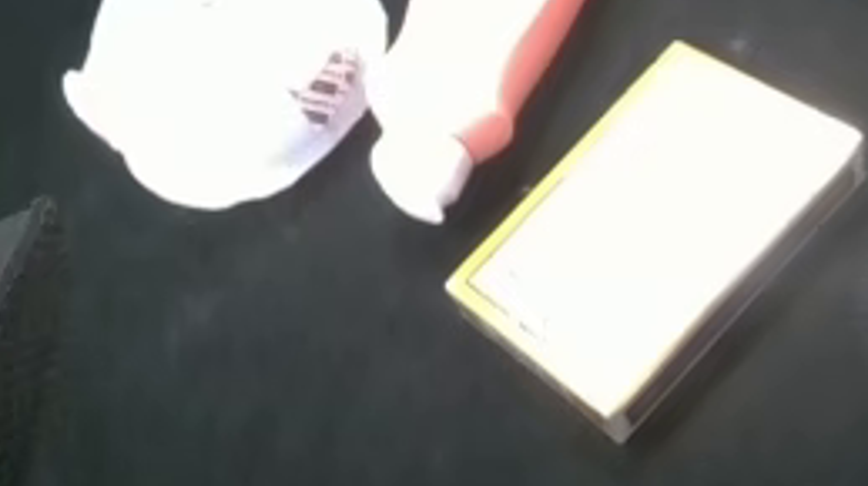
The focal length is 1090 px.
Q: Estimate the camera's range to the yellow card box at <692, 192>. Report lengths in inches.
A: 11.0 inches.
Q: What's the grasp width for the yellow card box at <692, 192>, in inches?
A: 2.5 inches.
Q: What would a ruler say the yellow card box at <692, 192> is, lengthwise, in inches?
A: 3.7 inches.
